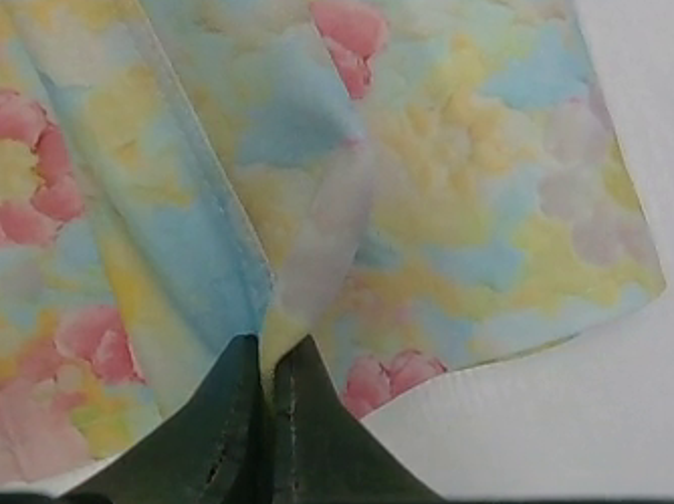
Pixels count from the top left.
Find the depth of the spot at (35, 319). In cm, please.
The spot at (35, 319) sits about 22.2 cm away.
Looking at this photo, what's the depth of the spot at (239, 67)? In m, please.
0.199 m or so.
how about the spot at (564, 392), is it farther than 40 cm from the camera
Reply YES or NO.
NO
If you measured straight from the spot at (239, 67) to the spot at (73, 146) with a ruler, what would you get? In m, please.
approx 0.047 m
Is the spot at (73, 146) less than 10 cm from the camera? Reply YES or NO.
NO
